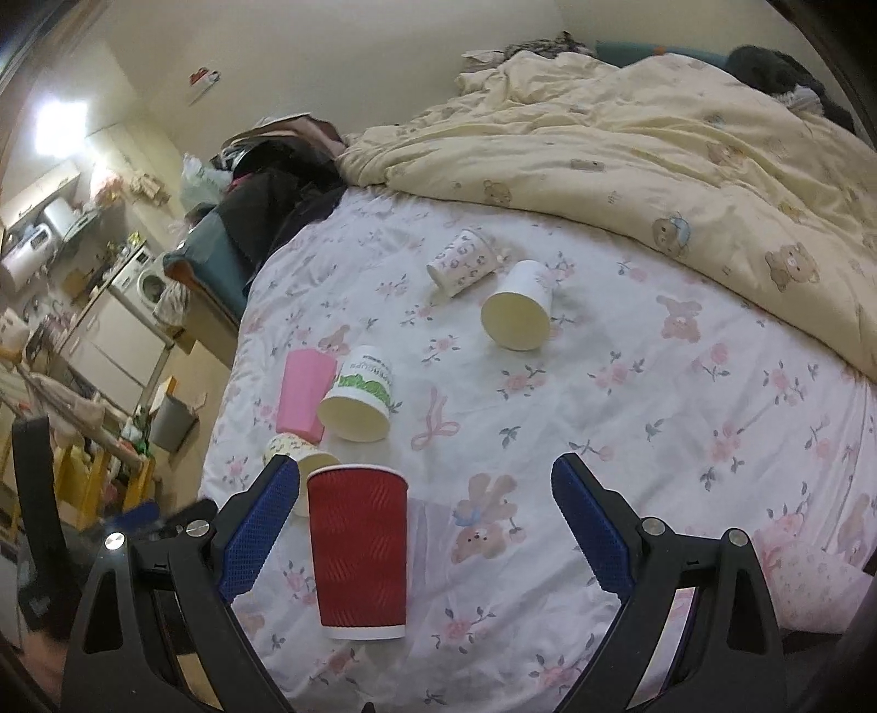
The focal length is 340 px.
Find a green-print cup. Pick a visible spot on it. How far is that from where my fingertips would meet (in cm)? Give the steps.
Where the fingertips would meet: at (427, 458), depth ≈ 12.9 cm
Green-print cup: at (362, 403), depth ≈ 29.8 cm
Ahead = object depth - fingertip depth = 29.8 - 12.9 = 16.9 cm
Right of the fingertips ≈ -5.7 cm
Down from the fingertips ≈ -0.2 cm
Straight-line distance = √(ahead² + right² + down²) = √(16.9² + (-5.7)² + (-0.2)²) = 17.8 cm
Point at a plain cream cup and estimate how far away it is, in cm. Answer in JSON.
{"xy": [518, 315], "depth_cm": 31.0}
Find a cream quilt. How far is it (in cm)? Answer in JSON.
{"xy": [658, 148], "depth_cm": 35.9}
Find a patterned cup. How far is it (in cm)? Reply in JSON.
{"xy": [463, 263], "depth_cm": 39.8}
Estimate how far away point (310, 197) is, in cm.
101.1
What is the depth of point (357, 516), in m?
0.217
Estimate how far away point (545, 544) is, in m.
0.210
